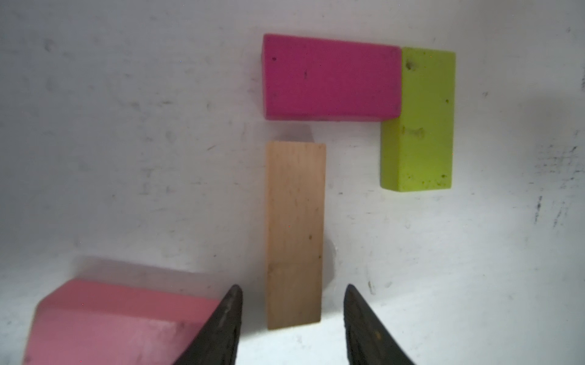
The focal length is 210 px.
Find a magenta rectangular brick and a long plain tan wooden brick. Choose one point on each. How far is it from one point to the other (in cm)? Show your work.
Magenta rectangular brick: pixel (331, 77), depth ≈ 8.4 cm
Long plain tan wooden brick: pixel (294, 221), depth ≈ 8.5 cm
Gap across the image ≈ 5.8 cm
Depth gap = 8.5 - 8.4 = 0.1 cm
Total distance = √(gap across the image² + depth gap²) = √(5.8² + 0.1²) = 5.8 cm
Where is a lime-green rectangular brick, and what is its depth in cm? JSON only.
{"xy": [418, 126], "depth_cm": 9.4}
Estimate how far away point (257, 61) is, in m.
0.09
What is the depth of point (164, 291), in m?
0.09
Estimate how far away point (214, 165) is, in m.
0.09
